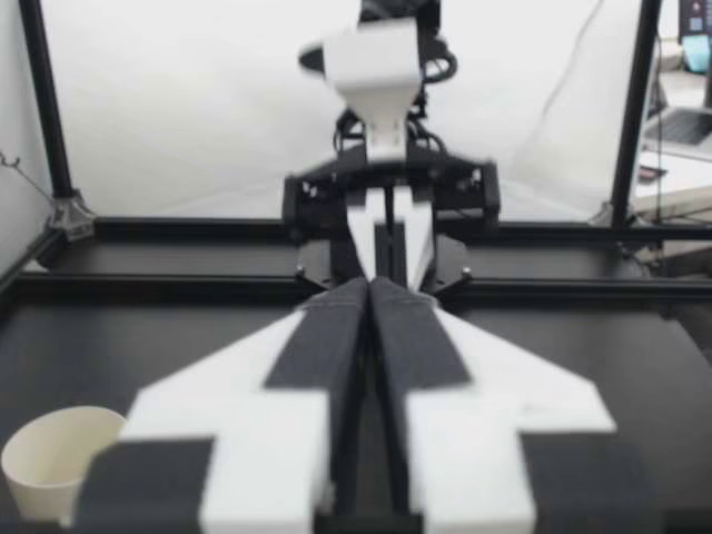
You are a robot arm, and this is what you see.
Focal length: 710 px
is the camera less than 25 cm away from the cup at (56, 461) no
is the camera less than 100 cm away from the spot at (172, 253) yes
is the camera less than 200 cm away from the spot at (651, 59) yes
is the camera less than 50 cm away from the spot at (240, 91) no
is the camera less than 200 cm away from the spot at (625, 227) yes
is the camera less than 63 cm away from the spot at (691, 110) no
